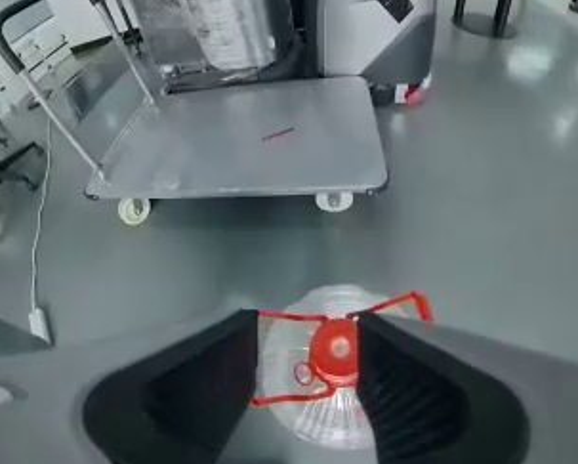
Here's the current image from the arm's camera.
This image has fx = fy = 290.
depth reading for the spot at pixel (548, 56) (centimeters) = 131
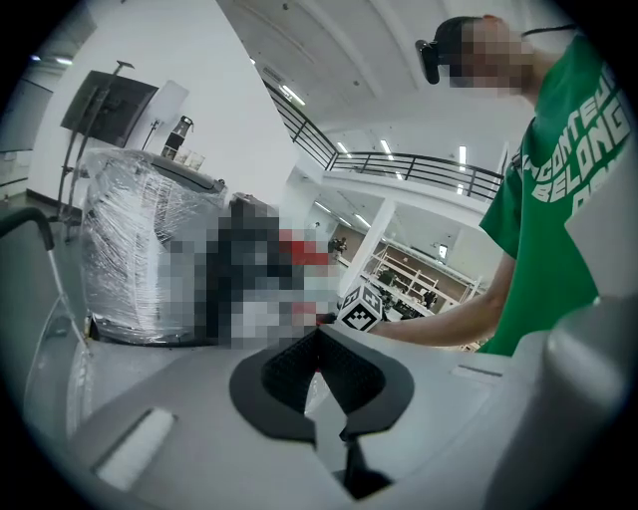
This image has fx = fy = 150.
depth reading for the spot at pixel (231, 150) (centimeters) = 149
